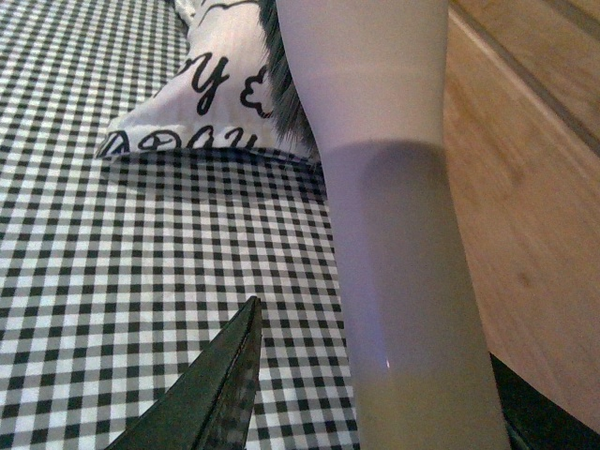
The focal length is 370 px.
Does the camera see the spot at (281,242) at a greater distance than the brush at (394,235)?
yes
